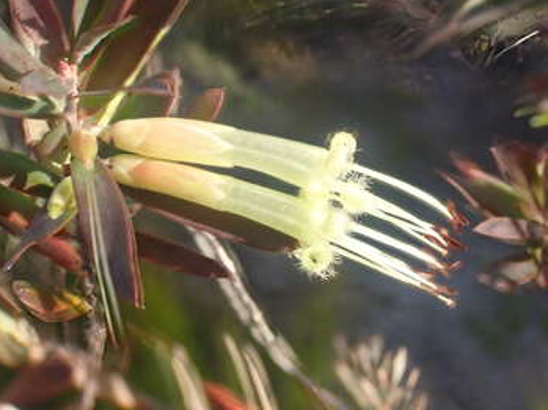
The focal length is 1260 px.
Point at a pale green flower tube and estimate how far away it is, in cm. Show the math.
Location: (277, 165)
Edge pixels: (107, 128), (449, 215)
Span in the image = sqrt((449 - 107)^2 + (215 - 128)^2) = 353 px
Real span: about 4.7 cm
Distance = focal length * real span / span in the image = 1260 * 4.7 / 353 = 16.8 cm
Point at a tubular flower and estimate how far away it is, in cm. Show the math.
Location: (286, 212)
Edge pixels: (107, 128), (446, 250)
Span in the image = sqrt((446 - 107)^2 + (250 - 128)^2) = 360 px
Real span: about 4.8 cm
Distance = focal length * real span / span in the image = 1260 * 4.8 / 360 = 16.8 cm
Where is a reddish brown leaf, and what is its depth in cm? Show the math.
Location: (214, 220)
Edge pixels: (124, 192), (295, 247)
Span in the image = sqrt((295 - 124)^2 + (247 - 192)^2) = 180 px
Real span: about 2.4 cm
Distance = focal length * real span / span in the image = 1260 * 2.4 / 180 = 16.8 cm
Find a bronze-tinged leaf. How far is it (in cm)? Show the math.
Location: (107, 239)
Edge pixels: (80, 161), (120, 336)
Span in the image = sqrt((120 - 80)^2 + (336 - 161)^2) = 180 px
Real span: about 2.3 cm
Distance = focal length * real span / span in the image = 1260 * 2.3 / 180 = 16.1 cm
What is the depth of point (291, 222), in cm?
16.6
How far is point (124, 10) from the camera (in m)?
0.164
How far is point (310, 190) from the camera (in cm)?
16.7
